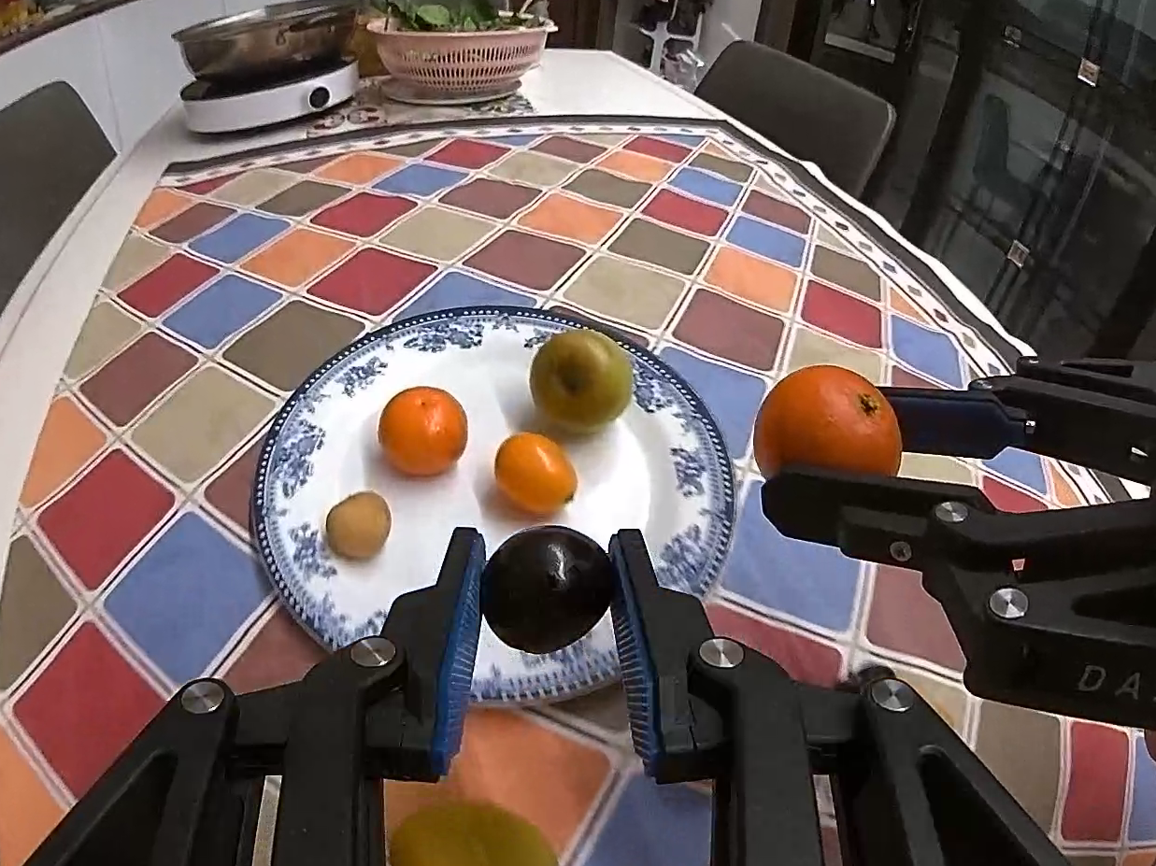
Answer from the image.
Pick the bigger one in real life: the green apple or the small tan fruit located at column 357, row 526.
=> The green apple.
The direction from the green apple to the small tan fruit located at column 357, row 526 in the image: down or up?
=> Down.
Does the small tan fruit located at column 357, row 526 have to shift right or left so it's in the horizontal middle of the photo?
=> Right.
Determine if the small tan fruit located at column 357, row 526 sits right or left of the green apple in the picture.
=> Left.
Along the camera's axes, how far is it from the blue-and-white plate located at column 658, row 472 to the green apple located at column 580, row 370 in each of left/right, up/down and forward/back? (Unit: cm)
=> Left: 3.7 cm, then up: 4.7 cm, then back: 0.8 cm.
